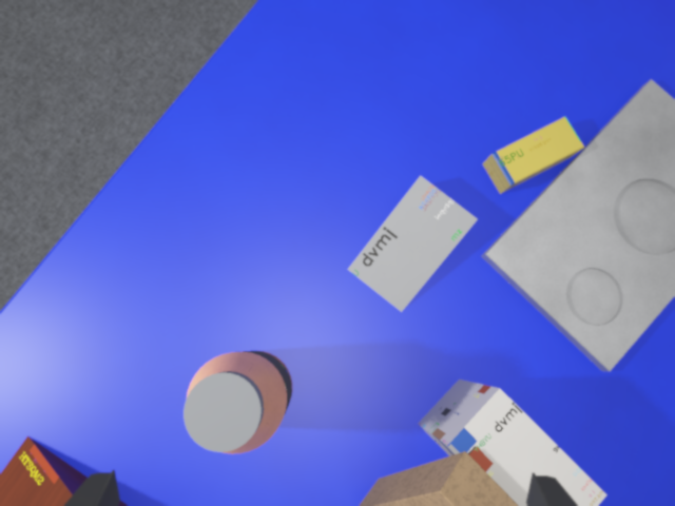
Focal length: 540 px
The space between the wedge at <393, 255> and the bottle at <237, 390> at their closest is 2.8 inches.
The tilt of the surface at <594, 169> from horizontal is 0 degrees.
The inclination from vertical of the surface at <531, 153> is 90 degrees.
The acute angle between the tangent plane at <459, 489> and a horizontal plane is 28 degrees.
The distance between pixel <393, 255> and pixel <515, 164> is 3.7 inches.
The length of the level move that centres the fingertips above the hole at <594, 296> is 7.2 inches.
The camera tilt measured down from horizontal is 80 degrees.
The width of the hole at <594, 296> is 1.4 inches.
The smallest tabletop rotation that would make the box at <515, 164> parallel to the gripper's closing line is 29 degrees.
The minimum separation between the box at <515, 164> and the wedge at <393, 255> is 1.3 inches.
